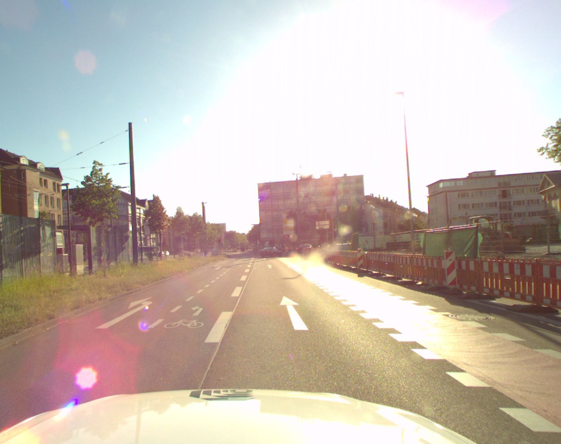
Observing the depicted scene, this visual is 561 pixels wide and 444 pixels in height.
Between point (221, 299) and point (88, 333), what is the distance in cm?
512

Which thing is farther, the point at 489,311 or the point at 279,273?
the point at 279,273

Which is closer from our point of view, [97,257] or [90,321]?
[90,321]

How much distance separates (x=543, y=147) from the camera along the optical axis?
3930 cm

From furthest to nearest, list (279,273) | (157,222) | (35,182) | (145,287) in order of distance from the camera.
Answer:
(35,182) → (157,222) → (279,273) → (145,287)

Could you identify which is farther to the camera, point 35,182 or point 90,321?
point 35,182

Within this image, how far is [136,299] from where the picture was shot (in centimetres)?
1152

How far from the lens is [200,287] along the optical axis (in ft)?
49.2

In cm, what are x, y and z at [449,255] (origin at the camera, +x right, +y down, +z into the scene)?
(491, 103, 1261)

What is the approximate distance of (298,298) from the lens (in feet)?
37.3

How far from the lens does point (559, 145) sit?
4025 cm

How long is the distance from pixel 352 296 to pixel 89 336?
25.5 feet

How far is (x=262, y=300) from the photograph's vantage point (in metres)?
11.0

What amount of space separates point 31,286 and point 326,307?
30.0 feet

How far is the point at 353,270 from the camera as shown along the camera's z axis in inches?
933

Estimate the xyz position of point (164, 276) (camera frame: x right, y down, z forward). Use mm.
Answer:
(-5959, 2716, 18557)

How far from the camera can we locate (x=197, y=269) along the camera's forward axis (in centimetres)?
2720

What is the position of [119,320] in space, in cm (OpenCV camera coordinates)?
(-359, 215, 795)

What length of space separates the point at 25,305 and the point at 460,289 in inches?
491

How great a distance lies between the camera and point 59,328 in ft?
23.6

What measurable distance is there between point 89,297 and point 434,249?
38.8 ft

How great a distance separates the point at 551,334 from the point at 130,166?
22.9 m

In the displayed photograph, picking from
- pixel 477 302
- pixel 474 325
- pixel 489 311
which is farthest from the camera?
pixel 477 302
